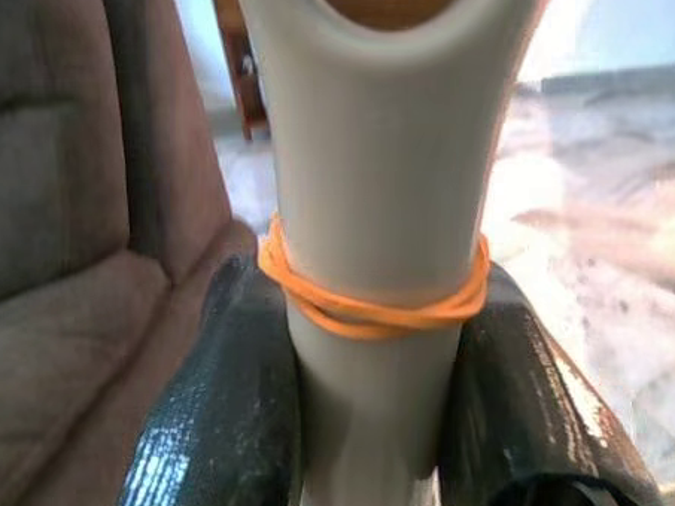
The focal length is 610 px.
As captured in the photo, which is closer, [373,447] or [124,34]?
[373,447]

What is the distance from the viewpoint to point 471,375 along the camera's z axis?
0.073m

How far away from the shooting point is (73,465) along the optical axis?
0.558 meters

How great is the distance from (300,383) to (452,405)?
0.064 feet

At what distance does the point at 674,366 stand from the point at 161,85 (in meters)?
1.028

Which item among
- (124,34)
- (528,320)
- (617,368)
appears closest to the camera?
(528,320)

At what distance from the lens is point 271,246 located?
6.5cm

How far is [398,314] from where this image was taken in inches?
2.42

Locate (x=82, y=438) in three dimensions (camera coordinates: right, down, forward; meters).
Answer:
(-0.241, 0.176, 0.572)

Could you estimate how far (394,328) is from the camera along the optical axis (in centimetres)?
6.3

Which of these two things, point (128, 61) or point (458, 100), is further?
point (128, 61)

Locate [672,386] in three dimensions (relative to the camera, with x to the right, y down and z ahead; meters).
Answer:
(0.599, 0.238, 1.113)

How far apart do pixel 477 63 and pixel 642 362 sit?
4.162 ft

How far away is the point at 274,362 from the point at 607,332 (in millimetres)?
1328

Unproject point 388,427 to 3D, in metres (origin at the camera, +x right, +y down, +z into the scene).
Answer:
(0.006, 0.021, 0.073)

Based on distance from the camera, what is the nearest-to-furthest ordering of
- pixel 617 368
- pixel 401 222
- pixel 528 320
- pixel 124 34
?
pixel 401 222 < pixel 528 320 < pixel 124 34 < pixel 617 368

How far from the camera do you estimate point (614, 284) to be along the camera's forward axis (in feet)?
4.565

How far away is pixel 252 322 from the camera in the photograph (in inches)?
2.82

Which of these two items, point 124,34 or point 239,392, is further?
point 124,34

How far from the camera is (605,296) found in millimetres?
1360

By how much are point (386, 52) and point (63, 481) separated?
23.21 inches

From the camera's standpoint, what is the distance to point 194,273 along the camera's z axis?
84.0 cm
